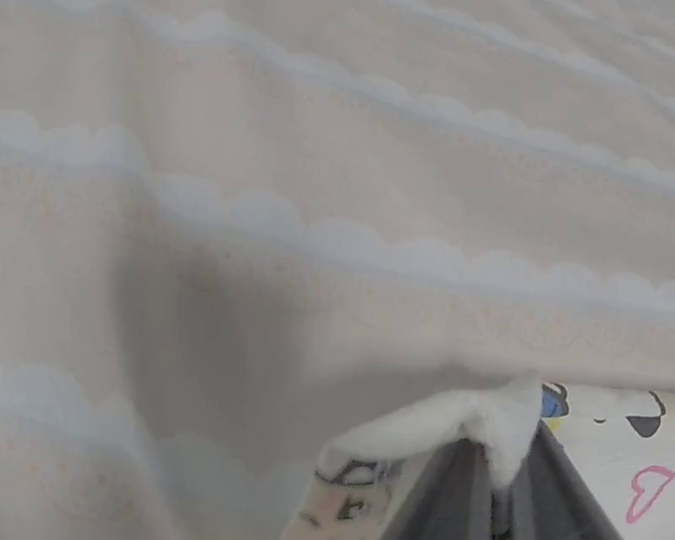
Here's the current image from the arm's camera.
the point at (419,304) depth (from camera) (cm) ... 14.7
the point at (354,377) distance from lens (cm) ... 13.5
depth of the point at (568,363) (cm) ... 14.2
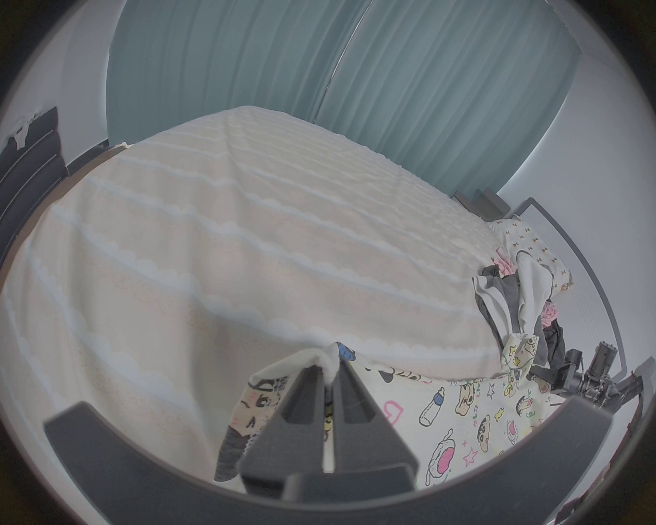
the point at (347,110) depth (from camera) (cm) ... 81.3
the point at (362,112) distance from lens (cm) ... 82.2
depth of the point at (450,123) (cm) ... 82.2
